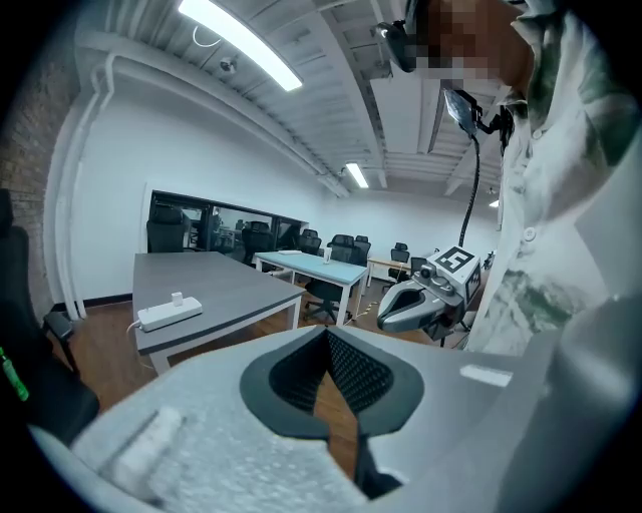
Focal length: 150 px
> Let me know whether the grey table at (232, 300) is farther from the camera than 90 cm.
no
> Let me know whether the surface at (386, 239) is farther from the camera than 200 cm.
yes
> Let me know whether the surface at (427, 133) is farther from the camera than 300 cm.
no
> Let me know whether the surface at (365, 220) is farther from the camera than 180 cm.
yes
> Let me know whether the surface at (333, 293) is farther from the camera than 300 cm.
no
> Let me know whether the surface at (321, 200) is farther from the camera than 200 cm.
yes
